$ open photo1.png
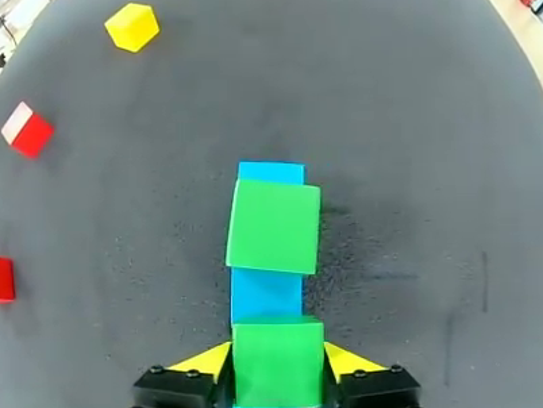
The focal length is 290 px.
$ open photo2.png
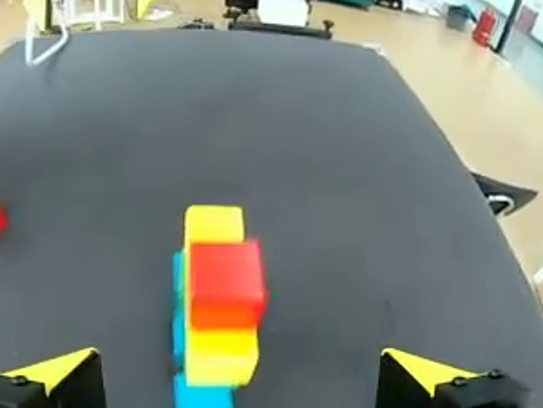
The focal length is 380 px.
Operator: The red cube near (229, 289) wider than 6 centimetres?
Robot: No.
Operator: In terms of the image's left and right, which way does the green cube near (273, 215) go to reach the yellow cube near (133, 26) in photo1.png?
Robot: Left.
